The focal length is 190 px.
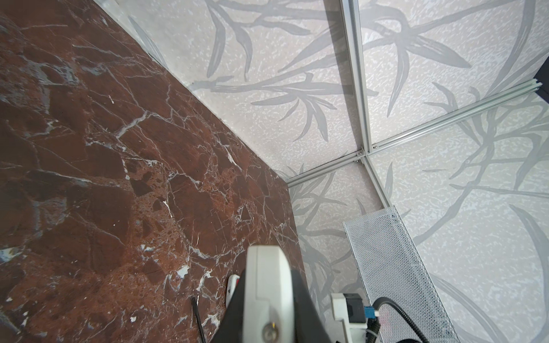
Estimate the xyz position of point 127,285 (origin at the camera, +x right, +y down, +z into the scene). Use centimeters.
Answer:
(-16.8, 12.4, 22.1)

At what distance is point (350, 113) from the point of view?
26.51 inches

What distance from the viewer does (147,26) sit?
1.254 feet

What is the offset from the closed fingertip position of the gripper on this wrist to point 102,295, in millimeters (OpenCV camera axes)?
(-177, 70, 105)

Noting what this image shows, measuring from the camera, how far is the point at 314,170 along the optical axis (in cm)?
92.0

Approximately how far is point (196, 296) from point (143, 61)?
0.402 metres

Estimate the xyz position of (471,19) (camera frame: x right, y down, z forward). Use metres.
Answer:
(0.484, -0.346, 0.471)

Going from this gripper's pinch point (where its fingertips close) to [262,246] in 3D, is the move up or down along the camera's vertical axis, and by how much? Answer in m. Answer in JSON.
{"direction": "up", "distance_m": 0.023}

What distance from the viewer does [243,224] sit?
47.6cm

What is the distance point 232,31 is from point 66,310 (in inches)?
18.83

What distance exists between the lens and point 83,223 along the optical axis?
20.5cm

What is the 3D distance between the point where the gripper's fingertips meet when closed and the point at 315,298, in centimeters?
77.3

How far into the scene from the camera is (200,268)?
318 mm

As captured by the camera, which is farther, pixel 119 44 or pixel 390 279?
pixel 390 279

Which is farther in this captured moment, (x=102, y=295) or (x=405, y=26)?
(x=405, y=26)

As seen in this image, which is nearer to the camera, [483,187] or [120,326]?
[120,326]

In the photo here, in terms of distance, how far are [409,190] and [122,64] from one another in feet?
2.926

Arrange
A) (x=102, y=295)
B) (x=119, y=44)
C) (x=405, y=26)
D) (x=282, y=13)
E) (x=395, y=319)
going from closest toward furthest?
(x=102, y=295), (x=119, y=44), (x=282, y=13), (x=405, y=26), (x=395, y=319)

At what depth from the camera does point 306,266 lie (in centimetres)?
79.0

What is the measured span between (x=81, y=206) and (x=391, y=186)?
0.862 metres

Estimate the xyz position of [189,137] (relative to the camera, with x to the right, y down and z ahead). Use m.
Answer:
(-0.178, -0.066, 0.404)

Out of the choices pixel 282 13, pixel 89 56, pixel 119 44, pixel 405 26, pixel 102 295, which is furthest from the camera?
pixel 405 26

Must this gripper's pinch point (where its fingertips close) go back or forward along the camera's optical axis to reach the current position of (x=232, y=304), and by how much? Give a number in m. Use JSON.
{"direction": "back", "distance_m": 0.024}

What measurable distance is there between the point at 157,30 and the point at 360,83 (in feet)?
1.660

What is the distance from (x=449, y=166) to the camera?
2.274ft

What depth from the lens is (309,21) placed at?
426 millimetres

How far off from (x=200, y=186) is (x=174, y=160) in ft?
0.221
